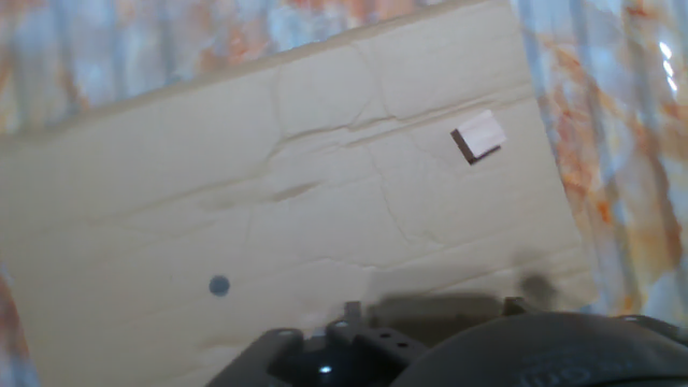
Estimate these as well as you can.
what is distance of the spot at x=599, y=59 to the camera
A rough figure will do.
about 431 millimetres

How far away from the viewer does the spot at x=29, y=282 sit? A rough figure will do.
about 425 millimetres

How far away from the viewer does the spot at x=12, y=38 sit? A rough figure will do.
about 435 millimetres

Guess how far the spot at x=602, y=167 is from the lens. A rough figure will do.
about 429 millimetres

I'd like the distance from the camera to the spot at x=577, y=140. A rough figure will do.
about 430 millimetres

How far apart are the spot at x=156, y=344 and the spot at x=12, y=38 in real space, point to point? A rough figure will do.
about 302 millimetres

